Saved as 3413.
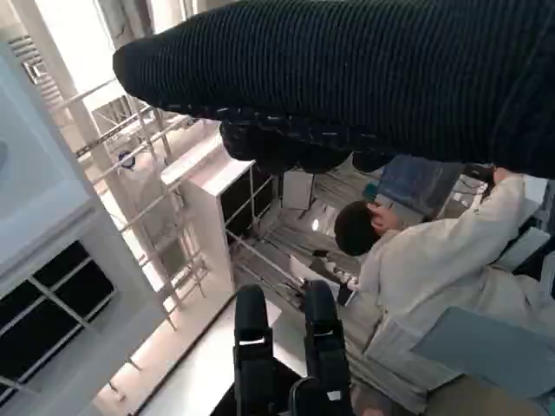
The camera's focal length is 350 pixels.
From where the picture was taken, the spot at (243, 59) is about 67 millimetres away.
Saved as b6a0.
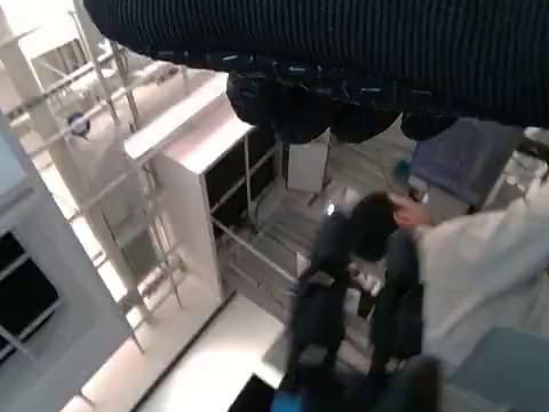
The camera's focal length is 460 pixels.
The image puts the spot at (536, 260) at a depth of 901 millimetres.
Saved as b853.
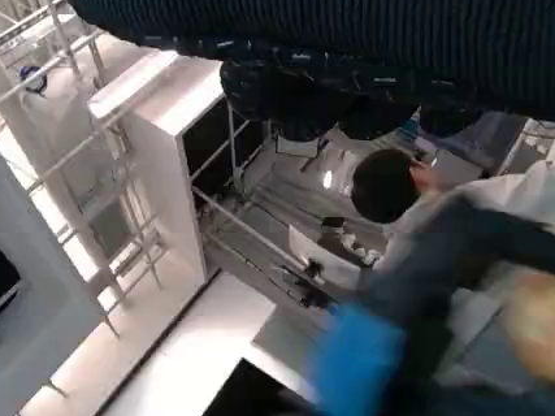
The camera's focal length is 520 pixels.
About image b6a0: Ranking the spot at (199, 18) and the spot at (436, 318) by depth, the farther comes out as the spot at (436, 318).
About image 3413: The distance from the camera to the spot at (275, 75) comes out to 65 millimetres.
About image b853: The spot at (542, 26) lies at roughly 80 millimetres from the camera.
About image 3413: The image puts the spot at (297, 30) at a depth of 61 millimetres.
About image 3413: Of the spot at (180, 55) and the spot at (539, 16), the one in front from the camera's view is the spot at (539, 16).
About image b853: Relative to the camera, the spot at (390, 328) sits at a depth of 186 millimetres.
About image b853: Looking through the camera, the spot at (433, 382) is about 205 millimetres away.
